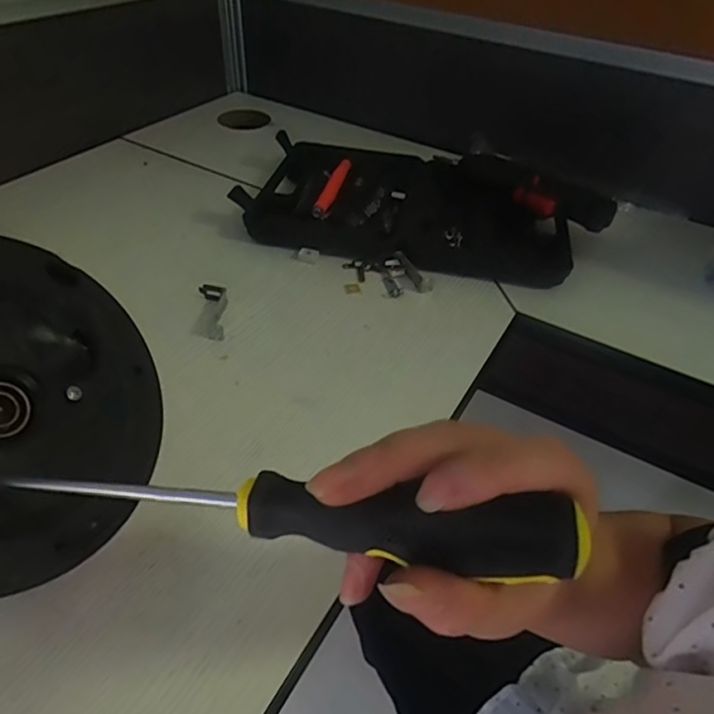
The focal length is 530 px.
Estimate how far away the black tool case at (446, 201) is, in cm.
59.3
